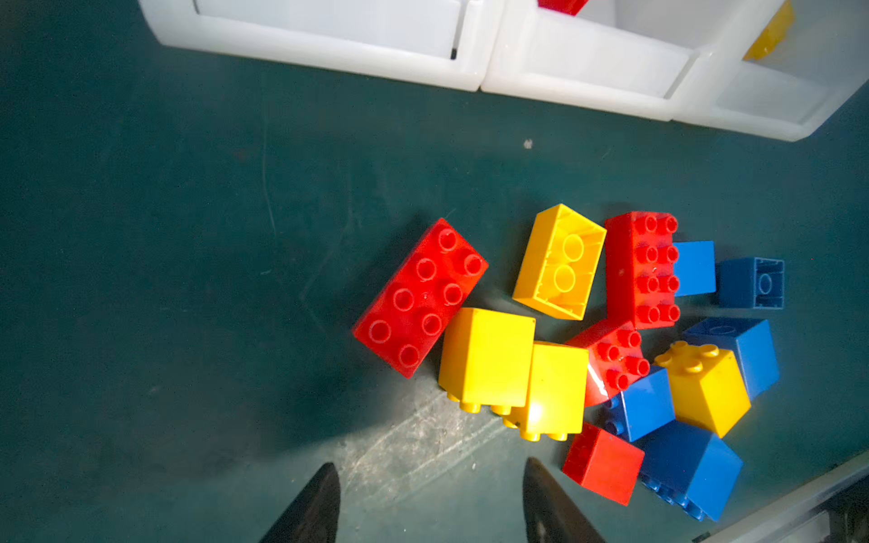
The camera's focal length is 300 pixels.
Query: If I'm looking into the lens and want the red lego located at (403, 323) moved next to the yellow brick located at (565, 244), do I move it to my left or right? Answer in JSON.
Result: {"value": "left"}
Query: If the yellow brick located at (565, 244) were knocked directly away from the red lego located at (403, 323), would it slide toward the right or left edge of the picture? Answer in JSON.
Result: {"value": "right"}
